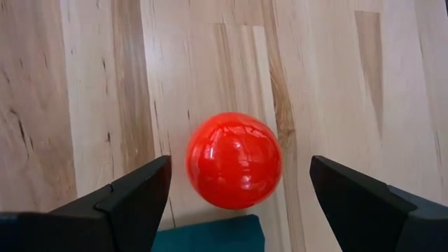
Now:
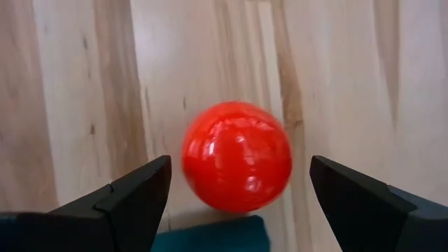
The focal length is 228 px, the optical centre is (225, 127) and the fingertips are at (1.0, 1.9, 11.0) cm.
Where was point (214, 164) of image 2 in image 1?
[214, 166]
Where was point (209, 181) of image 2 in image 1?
[210, 182]
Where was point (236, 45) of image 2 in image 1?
[234, 63]
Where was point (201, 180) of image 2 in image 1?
[203, 181]
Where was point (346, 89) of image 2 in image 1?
[333, 101]
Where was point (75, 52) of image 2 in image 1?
[96, 71]
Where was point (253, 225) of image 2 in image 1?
[249, 224]
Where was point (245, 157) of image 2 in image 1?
[241, 160]
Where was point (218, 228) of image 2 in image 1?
[218, 226]
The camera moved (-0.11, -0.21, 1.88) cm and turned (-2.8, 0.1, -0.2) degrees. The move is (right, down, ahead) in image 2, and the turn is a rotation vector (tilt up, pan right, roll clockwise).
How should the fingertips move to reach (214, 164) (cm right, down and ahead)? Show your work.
Same point in image 1: (214, 166)
Lens distortion: small
Without the rotation = (214, 166) rotated by (2.8, -0.1, 0.2) degrees = (214, 155)
Parallax in y = 155 - 164 = -9 px, too small to triangulate
Depth ≈ 10.6 cm
Right of the camera = (x - centre x) · depth / focal length = (214 - 225) · 10.6 / 228 = -0.5 cm
Down from the camera = (y - centre y) · depth / focal length = (164 - 127) · 10.6 / 228 = 1.7 cm
From the fingertips = (right, down, depth) - fingertips = (-0.5, 1.7, 10.6) - (1.0, 1.9, 11.0) = (-1.5, -0.2, -0.4) cm
If I closed now, would that point be between the fingertips? yes
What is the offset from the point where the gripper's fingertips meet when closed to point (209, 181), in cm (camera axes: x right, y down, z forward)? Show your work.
Same point in image 1: (210, 182)
Lens distortion: small
Without the rotation = (210, 182) rotated by (2.8, -0.1, 0.2) degrees = (210, 170)
Parallax in y = 170 - 181 = -11 px
Pixels from centre = 170 - 127 = 43 px
Depth = (focal length · move down - pixels from centre · move ahead) / parallax = (228 · (-0.21) - 43 · 1.88) / (-11) = (-47.88 - 80.84) / (-11) = -128.72 / (-11) = 11.7 cm
Right of the camera = (x - centre x) · depth / focal length = (209 - 225) · 11.7 / 228 = -0.8 cm
Down from the camera = (y - centre y) · depth / focal length = (181 - 127) · 11.7 / 228 = 2.8 cm
From the fingertips = (right, down, depth) - fingertips = (-0.8, 2.8, 11.7) - (1.0, 1.9, 11.0) = (-1.8, 0.9, 0.7) cm
If I closed now, would that point be between the fingertips? maybe
